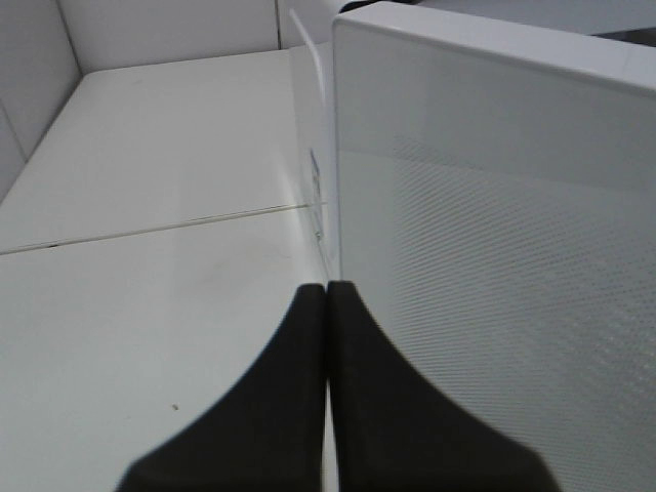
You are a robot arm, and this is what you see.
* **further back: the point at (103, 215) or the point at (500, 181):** the point at (103, 215)
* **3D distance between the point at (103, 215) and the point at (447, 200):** 18.5 inches
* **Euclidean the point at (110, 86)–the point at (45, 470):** 31.0 inches
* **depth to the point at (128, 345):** 16.4 inches
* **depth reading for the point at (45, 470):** 12.9 inches
